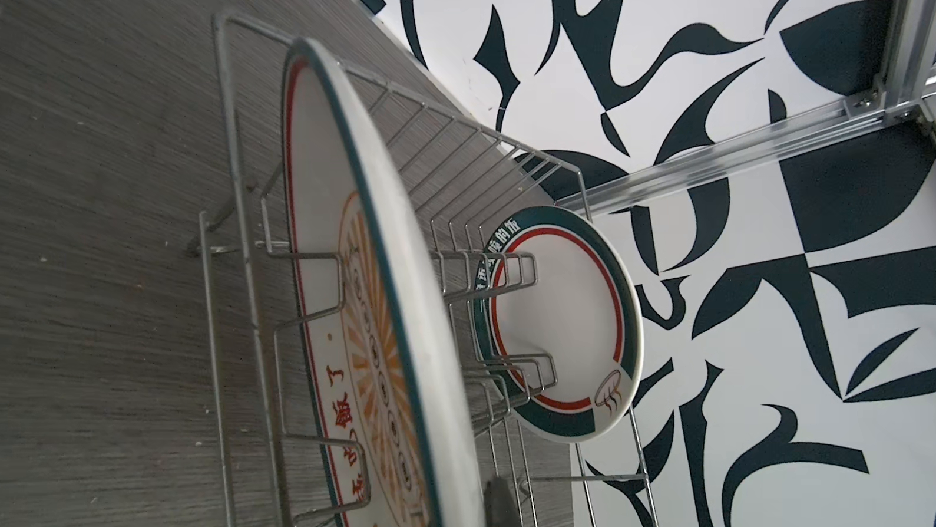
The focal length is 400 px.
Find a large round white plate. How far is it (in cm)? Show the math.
Pixel: (572, 317)
Edge pixels: (500, 225), (620, 418)
Size in pixels = sqrt((620 - 500)**2 + (418 - 225)**2) = 227 px
Actual size ~ 17.6 cm
Distance from the camera = focal length * actual size / size in pixels = 400 * 17.6 / 227 = 31.0 cm
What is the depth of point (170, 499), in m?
0.186
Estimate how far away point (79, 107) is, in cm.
18.6
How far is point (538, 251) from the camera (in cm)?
34.0
